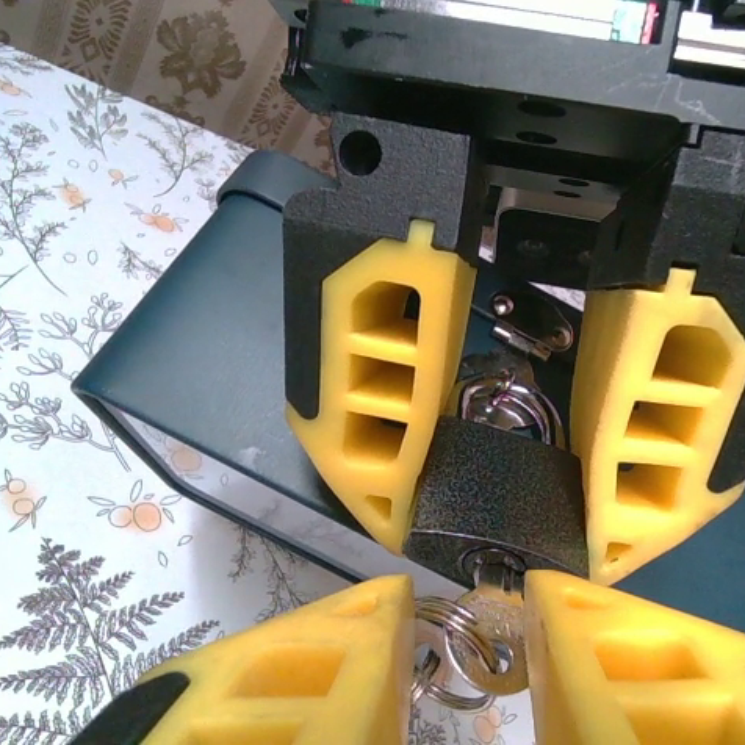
Moving the blue painted box at pixel <194, 354> away from the photo's centre by pushing: which side is the pusher on, right or left?
right
To lose sight of the padlock at pixel <498, 487> as quickly as possible by panning, which way should the camera go, left or right?
left
For the longest reach from an image edge to the blue painted box at pixel <194, 354>, should the arm enter from the left or right edge?
right
